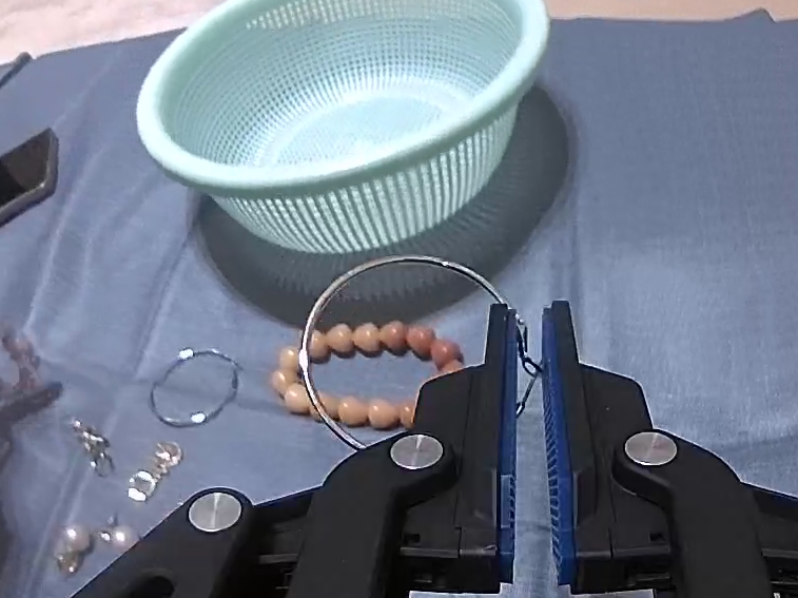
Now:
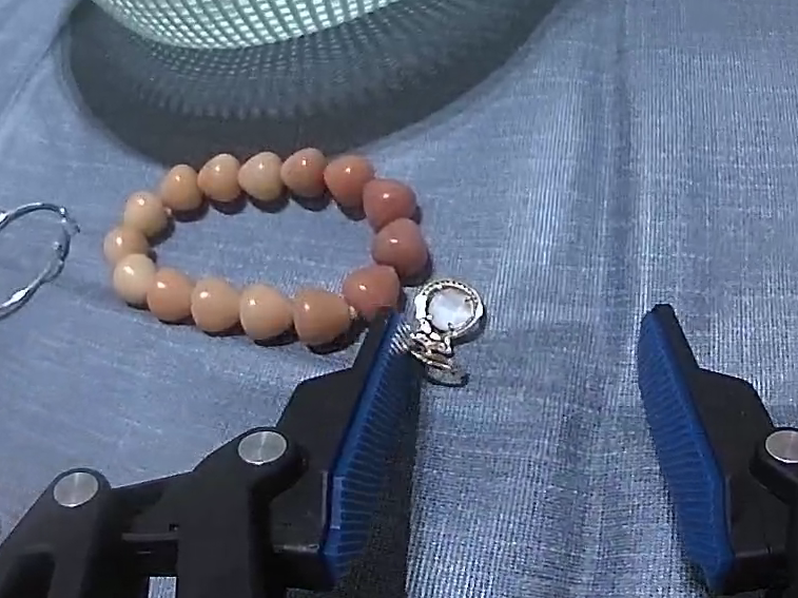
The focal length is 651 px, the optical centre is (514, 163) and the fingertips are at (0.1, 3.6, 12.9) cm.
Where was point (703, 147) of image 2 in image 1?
[619, 313]
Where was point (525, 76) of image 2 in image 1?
[517, 277]
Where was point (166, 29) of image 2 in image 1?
[287, 242]
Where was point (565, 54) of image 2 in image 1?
[541, 261]
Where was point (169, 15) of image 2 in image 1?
[291, 237]
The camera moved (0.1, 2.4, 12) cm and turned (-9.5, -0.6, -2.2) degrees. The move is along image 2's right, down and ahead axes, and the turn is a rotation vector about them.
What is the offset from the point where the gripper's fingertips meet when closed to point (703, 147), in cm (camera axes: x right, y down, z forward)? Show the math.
Match in image 1: (619, 313)
Lens distortion: small
Corrected for the turn = (619, 313) rotated by (9.5, 0.6, 2.2) degrees = (620, 207)
Disparity in x = 620 - 703 = -83 px
Pixels from centre = 620 - 514 = 106 px
Depth = (focal length × move right - pixels from centre × move ahead) / disparity = (651 × 0.1 - 106 × 12) / (-83) = (65.1 - 1272) / (-83) = -1206.9 / (-83) = 14.5 cm
Right of the camera = (x - centre x) × depth / focal length = (703 - 514) × 14.5 / 651 = 4.2 cm
Down from the camera = (y - centre y) × depth / focal length = (147 - 163) × 14.5 / 651 = -0.4 cm
From the fingertips = (right, down, depth) - fingertips = (4.2, -0.4, 14.5) - (0.1, 3.6, 12.9) = (4.1, -4.0, 1.6) cm
Between the fingers? no
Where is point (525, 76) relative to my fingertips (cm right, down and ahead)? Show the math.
Match in image 1: (517, 277)
Lens distortion: small
Corrected for the turn = (517, 277) rotated by (9.5, 0.6, 2.2) degrees = (521, 168)
Disparity in y = 168 - 76 = 92 px
Pixels from centre = 168 - 163 = 5 px
Depth = (focal length × move down - pixels from centre × move ahead) / disparity = (651 × 2.4 - 5 × 12) / 92 = (1562.4 - 60) / 92 = 1502.4 / 92 = 16.3 cm
Right of the camera = (x - centre x) × depth / focal length = (525 - 514) × 16.3 / 651 = 0.3 cm
Down from the camera = (y - centre y) × depth / focal length = (76 - 163) × 16.3 / 651 = -2.2 cm
From the fingertips = (right, down, depth) - fingertips = (0.3, -2.2, 16.3) - (0.1, 3.6, 12.9) = (0.2, -5.8, 3.4) cm
Between the fingers? no
